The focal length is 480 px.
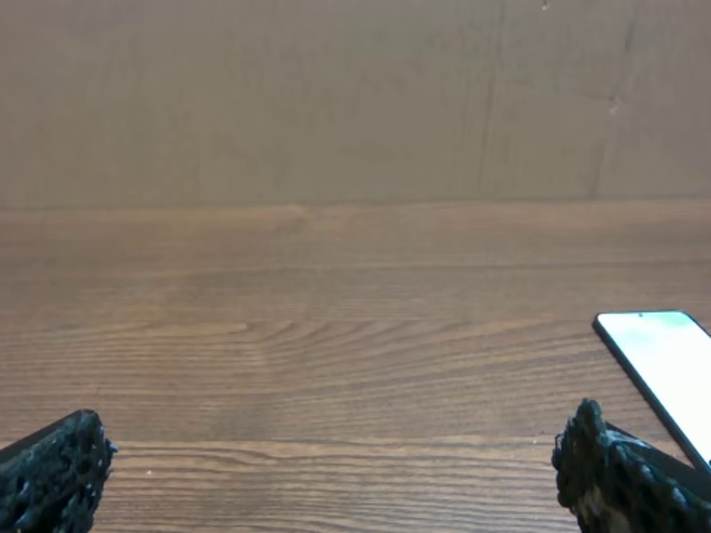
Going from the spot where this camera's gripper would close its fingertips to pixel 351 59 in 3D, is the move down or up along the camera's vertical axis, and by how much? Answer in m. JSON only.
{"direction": "up", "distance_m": 0.267}

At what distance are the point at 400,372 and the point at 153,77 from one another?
1.459ft

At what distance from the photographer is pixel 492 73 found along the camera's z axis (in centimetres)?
55.0

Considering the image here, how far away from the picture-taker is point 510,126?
580mm

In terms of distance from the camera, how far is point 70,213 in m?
0.611

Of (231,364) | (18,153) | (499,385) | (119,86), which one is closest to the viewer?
(499,385)

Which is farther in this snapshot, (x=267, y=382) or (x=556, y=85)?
(x=556, y=85)

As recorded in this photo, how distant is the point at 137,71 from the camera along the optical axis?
545 millimetres

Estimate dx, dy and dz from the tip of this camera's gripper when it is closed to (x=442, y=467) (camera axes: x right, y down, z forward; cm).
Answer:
(5.4, 8.3, 18.6)

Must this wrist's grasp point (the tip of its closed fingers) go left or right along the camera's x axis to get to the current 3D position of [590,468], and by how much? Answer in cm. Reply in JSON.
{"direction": "right", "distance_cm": 4.7}

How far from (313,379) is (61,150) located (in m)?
0.475

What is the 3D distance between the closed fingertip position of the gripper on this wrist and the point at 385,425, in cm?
22.4

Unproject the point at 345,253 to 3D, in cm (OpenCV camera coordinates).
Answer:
(-1.0, -1.3, 50.3)

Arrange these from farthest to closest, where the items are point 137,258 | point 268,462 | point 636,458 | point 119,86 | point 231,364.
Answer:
point 119,86
point 137,258
point 231,364
point 268,462
point 636,458

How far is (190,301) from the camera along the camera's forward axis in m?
0.433

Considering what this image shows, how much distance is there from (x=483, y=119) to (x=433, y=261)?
0.674ft

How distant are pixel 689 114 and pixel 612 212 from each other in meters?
0.145

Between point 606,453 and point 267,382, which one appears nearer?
point 606,453

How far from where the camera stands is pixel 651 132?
58.5 centimetres

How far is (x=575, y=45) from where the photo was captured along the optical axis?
0.537 m

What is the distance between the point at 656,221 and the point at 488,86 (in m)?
0.249

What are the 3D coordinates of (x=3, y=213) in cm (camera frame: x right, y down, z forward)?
(-46.4, -6.9, 61.6)

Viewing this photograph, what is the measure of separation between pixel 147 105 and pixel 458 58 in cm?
36.6

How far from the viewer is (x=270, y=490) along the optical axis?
26.8 cm

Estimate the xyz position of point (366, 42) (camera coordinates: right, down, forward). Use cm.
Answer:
(1.2, -24.9, 53.3)

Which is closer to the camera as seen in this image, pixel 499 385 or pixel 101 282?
pixel 499 385

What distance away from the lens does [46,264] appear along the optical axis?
498 millimetres
